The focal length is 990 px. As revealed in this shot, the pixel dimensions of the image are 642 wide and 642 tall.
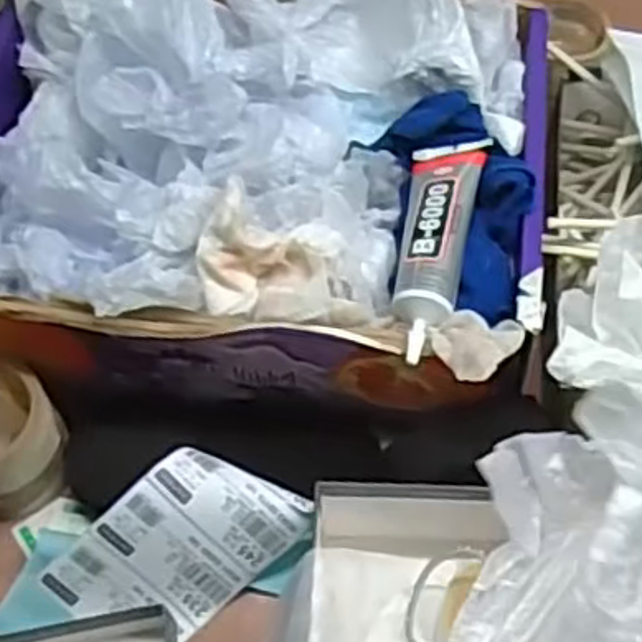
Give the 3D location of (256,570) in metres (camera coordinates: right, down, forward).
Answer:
(-0.043, 0.167, 0.661)

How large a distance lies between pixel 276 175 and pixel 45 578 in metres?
0.31

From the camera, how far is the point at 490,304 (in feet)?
2.06

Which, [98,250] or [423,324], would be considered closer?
[423,324]

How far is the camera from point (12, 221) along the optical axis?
0.71 meters

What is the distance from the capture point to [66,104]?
72.5 cm

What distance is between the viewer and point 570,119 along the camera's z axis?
84.1cm

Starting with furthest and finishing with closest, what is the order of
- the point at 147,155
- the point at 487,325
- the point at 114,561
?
1. the point at 147,155
2. the point at 114,561
3. the point at 487,325

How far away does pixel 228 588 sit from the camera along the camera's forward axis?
66.5cm

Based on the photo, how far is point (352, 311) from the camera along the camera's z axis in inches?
24.46

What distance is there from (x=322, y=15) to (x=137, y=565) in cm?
42.4

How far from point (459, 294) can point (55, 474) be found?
1.018 ft

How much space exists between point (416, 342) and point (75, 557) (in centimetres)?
26.5

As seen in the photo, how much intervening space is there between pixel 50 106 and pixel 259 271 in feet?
0.66

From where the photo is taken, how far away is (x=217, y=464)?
662mm

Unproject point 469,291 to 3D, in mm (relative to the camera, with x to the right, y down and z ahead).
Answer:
(96, -19, 631)

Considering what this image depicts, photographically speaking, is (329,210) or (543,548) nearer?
(543,548)

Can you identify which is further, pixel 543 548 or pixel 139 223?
pixel 139 223

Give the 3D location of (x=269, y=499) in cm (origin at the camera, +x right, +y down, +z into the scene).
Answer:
(-3.3, 11.9, 65.8)

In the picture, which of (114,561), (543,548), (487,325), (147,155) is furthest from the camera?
(147,155)

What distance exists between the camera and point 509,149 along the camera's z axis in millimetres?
679

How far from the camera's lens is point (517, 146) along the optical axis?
0.68m

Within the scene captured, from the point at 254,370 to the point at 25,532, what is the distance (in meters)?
0.20
